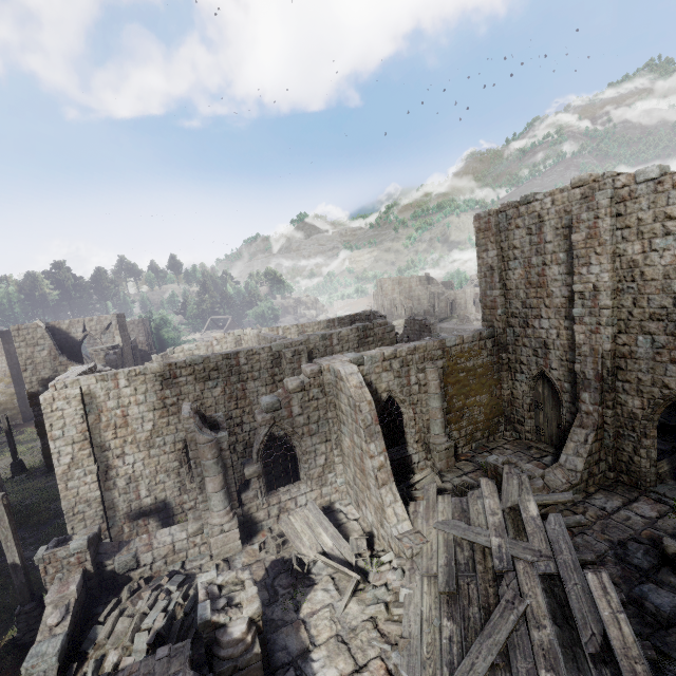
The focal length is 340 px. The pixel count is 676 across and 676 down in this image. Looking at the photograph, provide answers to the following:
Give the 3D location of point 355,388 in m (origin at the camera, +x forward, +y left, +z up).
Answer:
(12.30, -0.63, -1.83)

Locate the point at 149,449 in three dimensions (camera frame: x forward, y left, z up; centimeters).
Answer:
(1488, 830, -491)

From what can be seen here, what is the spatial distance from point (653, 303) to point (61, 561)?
21314 mm

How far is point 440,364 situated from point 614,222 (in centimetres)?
840

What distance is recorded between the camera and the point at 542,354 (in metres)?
16.0

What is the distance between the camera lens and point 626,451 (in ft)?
43.7

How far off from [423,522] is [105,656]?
9.56m

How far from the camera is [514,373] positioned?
17.6m

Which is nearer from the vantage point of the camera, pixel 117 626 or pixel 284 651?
pixel 284 651

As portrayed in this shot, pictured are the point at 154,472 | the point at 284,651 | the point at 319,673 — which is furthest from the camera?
the point at 154,472

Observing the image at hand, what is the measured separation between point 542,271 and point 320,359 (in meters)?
10.7

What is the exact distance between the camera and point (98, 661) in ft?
29.0

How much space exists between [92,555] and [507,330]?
19.5 metres

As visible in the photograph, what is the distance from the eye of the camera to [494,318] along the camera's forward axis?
17719 mm

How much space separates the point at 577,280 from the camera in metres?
13.5

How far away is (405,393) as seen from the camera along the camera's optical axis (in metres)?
15.6

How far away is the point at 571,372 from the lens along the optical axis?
14.8m

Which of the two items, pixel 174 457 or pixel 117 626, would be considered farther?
pixel 174 457

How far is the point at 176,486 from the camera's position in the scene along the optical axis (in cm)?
1542

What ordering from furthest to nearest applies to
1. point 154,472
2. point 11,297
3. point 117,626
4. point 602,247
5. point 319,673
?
point 11,297, point 154,472, point 602,247, point 117,626, point 319,673

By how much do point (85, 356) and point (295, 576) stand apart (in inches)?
1810

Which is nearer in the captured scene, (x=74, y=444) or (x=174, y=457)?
(x=74, y=444)

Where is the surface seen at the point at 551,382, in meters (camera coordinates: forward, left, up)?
(16.03, -10.14, -2.13)
